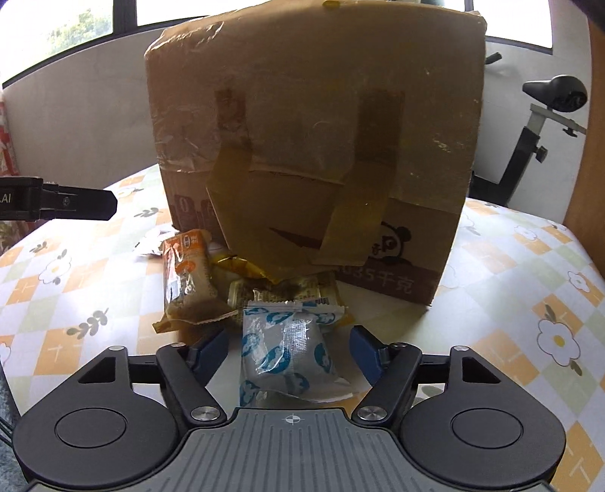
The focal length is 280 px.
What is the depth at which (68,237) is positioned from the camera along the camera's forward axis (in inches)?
13.71

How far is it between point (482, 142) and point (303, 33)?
1.276 m

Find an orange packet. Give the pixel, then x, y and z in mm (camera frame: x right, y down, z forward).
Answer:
[187, 280], at (-79, 11, 209)

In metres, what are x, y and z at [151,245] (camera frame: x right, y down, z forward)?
(-0.165, -0.025, 0.308)

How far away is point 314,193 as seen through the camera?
8.20 inches

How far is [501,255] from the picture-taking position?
275 mm

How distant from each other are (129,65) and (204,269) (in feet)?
3.833

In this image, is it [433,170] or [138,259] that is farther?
[138,259]

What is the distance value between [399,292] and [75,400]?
22.5cm

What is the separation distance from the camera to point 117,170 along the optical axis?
103.9 centimetres

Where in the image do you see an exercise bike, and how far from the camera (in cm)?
(520,154), 63.4 cm

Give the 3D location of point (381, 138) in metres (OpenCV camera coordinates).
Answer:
(0.058, -0.081, 0.161)

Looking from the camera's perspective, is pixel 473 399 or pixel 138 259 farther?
pixel 138 259

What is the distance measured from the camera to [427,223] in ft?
0.591

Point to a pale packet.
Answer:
(303,293)

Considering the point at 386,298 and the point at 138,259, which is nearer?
the point at 386,298

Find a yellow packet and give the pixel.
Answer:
(238,265)

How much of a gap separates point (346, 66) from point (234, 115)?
96 millimetres

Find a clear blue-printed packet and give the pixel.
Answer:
(287, 352)

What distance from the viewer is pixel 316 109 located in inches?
6.61

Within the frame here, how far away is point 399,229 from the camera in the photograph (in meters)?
0.193

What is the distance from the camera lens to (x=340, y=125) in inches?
6.61
